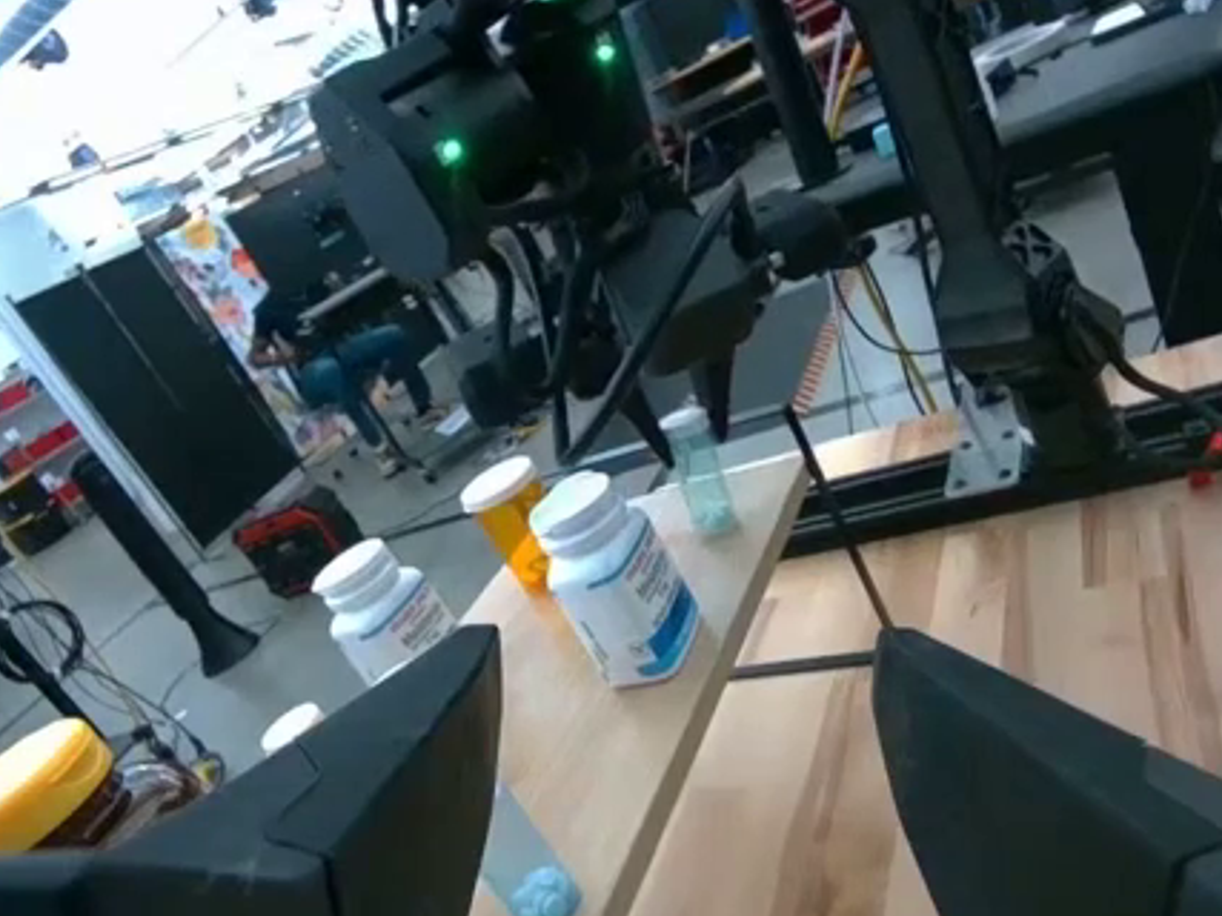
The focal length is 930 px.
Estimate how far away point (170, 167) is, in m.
4.859
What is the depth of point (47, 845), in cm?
25.0
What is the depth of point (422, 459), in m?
4.616
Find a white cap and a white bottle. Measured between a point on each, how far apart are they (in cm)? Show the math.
White cap: pixel (513, 476), depth ≈ 50.6 cm
White bottle: pixel (613, 579), depth ≈ 36.8 cm
Offset in the image plane ≈ 7.0 cm
Depth offset = 50.6 − 36.8 = 13.8 cm
Distance = √(offset in the image plane² + depth offset²) = √(7.0² + 13.8²) = 15.5 cm
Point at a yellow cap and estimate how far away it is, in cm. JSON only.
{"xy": [35, 782], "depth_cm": 25.2}
